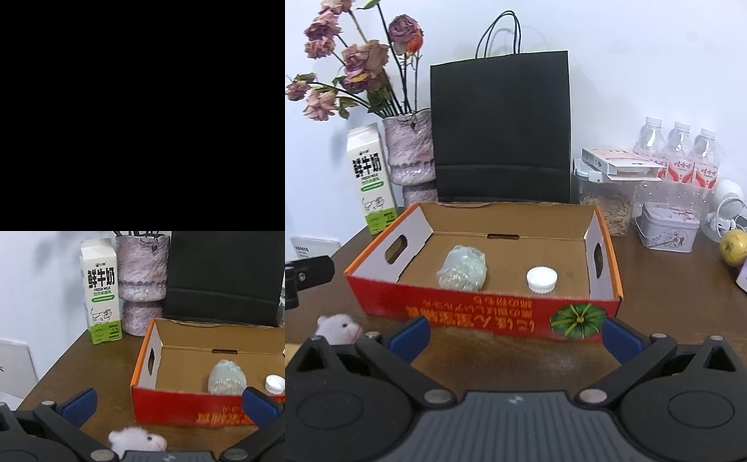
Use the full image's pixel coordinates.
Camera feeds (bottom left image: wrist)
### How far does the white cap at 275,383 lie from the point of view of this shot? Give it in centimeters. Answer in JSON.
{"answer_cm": 35.6}

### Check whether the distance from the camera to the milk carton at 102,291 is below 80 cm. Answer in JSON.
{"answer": true}

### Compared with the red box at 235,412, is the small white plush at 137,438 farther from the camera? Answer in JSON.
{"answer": false}

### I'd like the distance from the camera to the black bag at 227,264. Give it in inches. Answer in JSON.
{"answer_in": 17.0}

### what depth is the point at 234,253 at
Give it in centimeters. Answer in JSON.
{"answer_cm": 41.6}

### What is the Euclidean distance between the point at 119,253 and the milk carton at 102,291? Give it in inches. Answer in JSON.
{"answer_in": 3.7}

